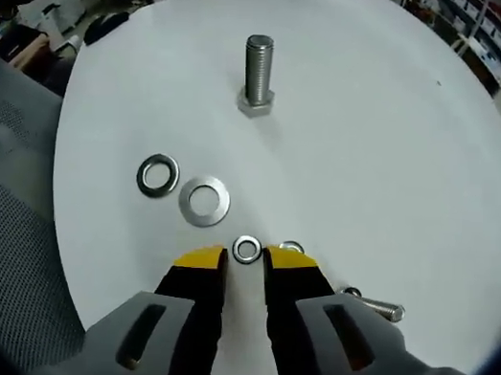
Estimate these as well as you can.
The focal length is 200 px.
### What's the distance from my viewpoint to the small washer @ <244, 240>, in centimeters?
12.5cm

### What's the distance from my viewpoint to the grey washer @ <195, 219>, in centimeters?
13.2cm

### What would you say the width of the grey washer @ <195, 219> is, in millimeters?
35mm

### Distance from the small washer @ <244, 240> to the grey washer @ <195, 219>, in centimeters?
3.6cm

